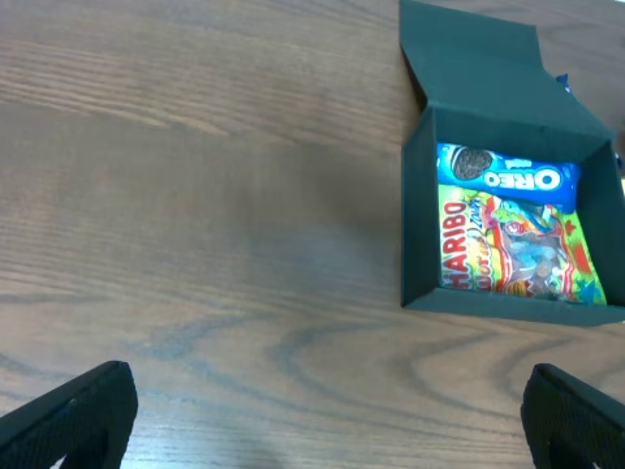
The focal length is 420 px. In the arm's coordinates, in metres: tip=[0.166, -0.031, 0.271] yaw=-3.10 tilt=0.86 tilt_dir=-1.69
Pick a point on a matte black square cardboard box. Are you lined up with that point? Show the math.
Matte black square cardboard box: pixel (498, 106)
Going straight down, the gripper lands at: (261, 402)
Offset right in the picture ≈ 0.213 m
Offset up in the picture ≈ 0.276 m
Picture right, in the arm's axes = (cos(yaw), sin(yaw)) = (cos(-3.10), sin(-3.10)) = (-0.999, -0.042)
Picture up, in the arm's axes = (-sin(yaw), cos(yaw)) = (0.042, -0.999)
Move = offset right × picture right + offset up × picture up = 0.213 × (-0.999, -0.042) + 0.276 × (0.042, -0.999) = (-0.201, -0.285) m
Goal = tip + move = (0.166, -0.031) + (-0.201, -0.285) = (-0.035, -0.316) m
Distance to move = √((-0.201)² + (-0.285)²) = 0.349 m
Lined up (within 0.02 m)? 0.349 ≥ 0.02, so no
